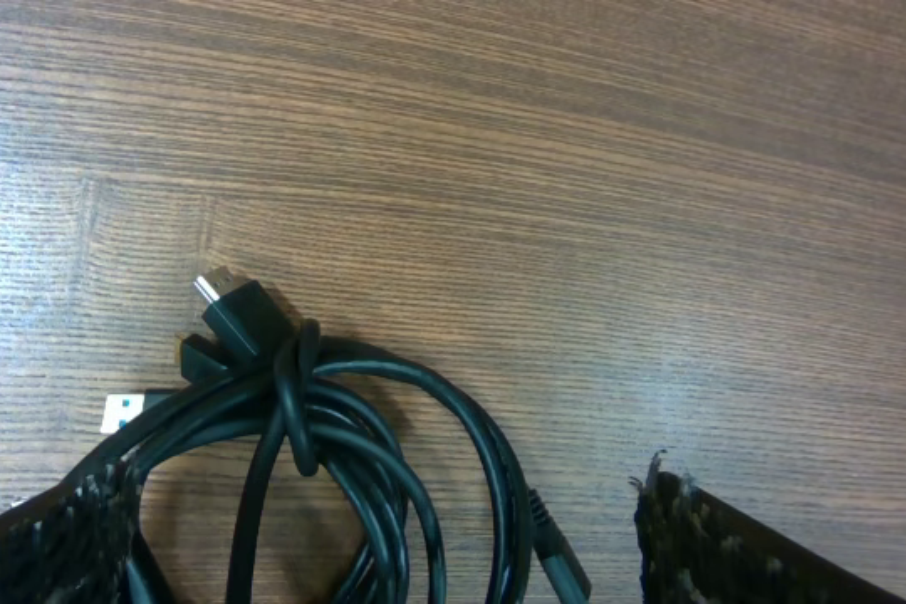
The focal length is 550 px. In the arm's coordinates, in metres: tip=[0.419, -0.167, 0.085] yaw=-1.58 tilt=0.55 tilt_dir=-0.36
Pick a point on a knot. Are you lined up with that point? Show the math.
Knot: pixel (296, 359)
Going straight down, the gripper lands at: (347, 433)
Offset right in the image: about -0.014 m
Offset up in the image: about 0.021 m
Image right, in the arm's axes = (cos(yaw), sin(yaw)) = (cos(-1.58), sin(-1.58)) = (-0.009, -1.000)
Image up, in the arm's axes = (-sin(yaw), cos(yaw)) = (1.000, -0.009)
Move = offset right * image right + offset up * image up = -0.014 * (-0.009, -1.000) + 0.021 * (1.000, -0.009) = (0.021, 0.014) m
Goal = tip + move = (0.419, -0.167) + (0.021, 0.014) = (0.440, -0.153) m
Distance to move = sqrt(0.021^2 + 0.014^2) = 0.025 m
Lined up (within 0.02 m)? 0.025 >= 0.02, so no
